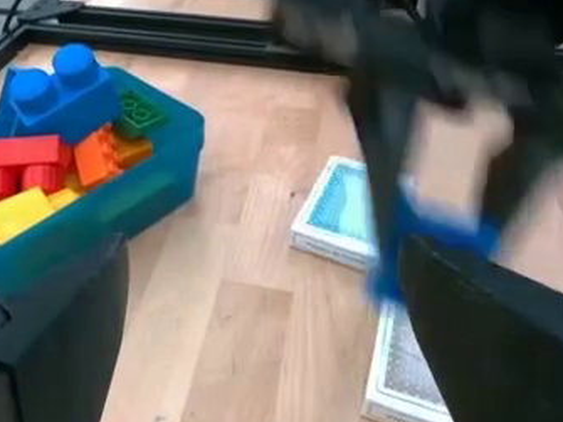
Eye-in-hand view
In 3D, how far are the fingertips from the small green brick at (143,116), in inches?
Around 12.4 inches.
Tell me how much farther the gripper must advance to line up with the small blue plastic brick at (64,101). (in inches)
Around 10.1 inches.
Is the small blue plastic brick at (64,101) on the gripper's right or left side?
Left.
